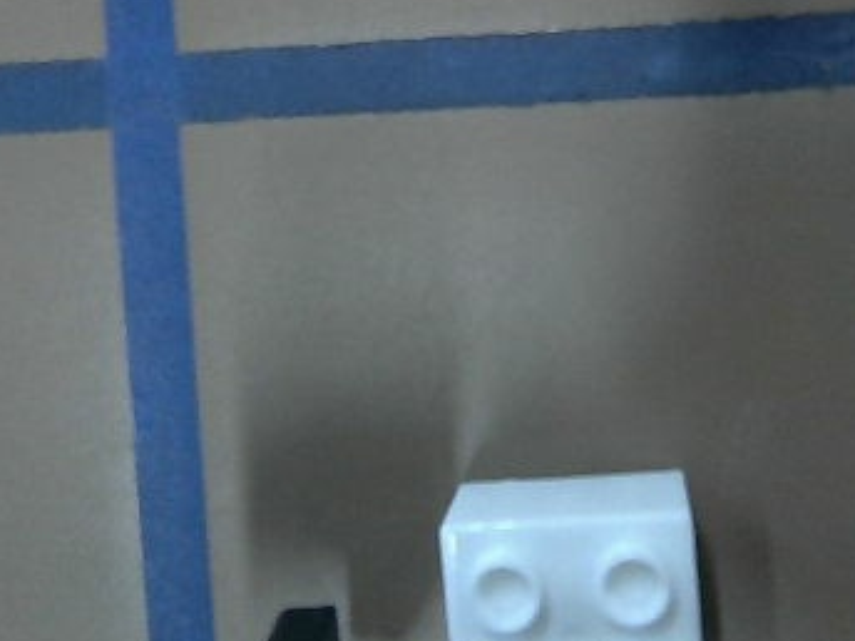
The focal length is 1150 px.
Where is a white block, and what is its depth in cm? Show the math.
Pixel: (567, 570)
Endpoints: (448, 629), (699, 612)
Size in pixels = √((699 − 448)² + (629 − 612)²) = 252 px
Real size ≈ 3.2 cm
Depth = focal length × real size ÷ size in pixels = 1150 × 3.2 ÷ 252 = 14.6 cm
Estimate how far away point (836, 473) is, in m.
0.16
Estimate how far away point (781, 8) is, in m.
0.16
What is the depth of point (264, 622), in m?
0.17
